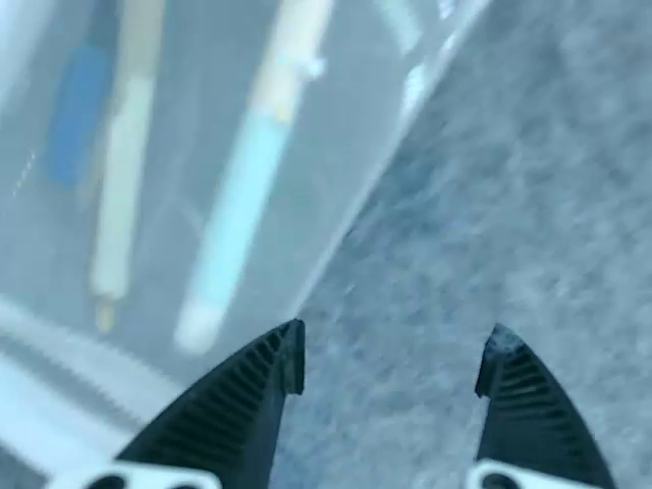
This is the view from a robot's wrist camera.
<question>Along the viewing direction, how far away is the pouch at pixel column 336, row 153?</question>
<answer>That's 0.149 m.</answer>
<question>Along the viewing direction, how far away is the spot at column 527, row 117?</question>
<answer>That's 0.148 m.</answer>
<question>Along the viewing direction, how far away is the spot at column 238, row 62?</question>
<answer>That's 0.145 m.</answer>
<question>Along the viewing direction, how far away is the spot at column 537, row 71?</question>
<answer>That's 0.146 m.</answer>
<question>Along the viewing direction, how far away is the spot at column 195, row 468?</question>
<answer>That's 0.077 m.</answer>
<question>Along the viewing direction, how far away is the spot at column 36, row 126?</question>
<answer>That's 0.147 m.</answer>
